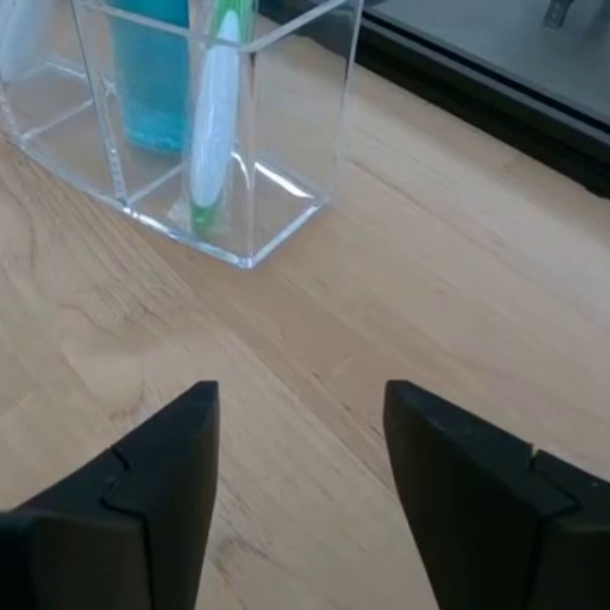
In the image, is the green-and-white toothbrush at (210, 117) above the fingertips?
Yes.

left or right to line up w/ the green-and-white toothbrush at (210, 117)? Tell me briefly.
My answer: left.

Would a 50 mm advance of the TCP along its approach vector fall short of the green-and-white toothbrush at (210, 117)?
yes

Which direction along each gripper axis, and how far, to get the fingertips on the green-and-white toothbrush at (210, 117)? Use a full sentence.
Go 23 mm to the left, 51 mm up and 101 mm forward.

